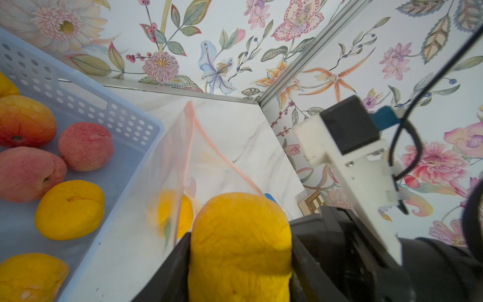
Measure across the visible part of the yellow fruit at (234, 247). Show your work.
Real size: about 4.9 cm
Opposite edges: (190, 247), (291, 247)
Size in the image = 291 - 190 = 101 px
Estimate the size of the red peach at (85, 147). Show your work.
Real size: about 6.6 cm
Opposite edges: (82, 122), (89, 170)
Size in the image = sqrt((89 - 82)^2 + (170 - 122)^2) = 49 px
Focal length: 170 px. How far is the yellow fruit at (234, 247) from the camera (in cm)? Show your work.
Depth = focal length * real size / size in the image = 170 * 4.9 / 101 = 8.2 cm
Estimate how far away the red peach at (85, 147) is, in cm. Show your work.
Depth = focal length * real size / size in the image = 170 * 6.6 / 49 = 22.9 cm
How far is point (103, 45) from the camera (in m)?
0.345
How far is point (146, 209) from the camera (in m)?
0.290
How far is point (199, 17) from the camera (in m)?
0.392
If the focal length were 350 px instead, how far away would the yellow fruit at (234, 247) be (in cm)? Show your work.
Depth = focal length * real size / size in the image = 350 * 4.9 / 101 = 17.0 cm
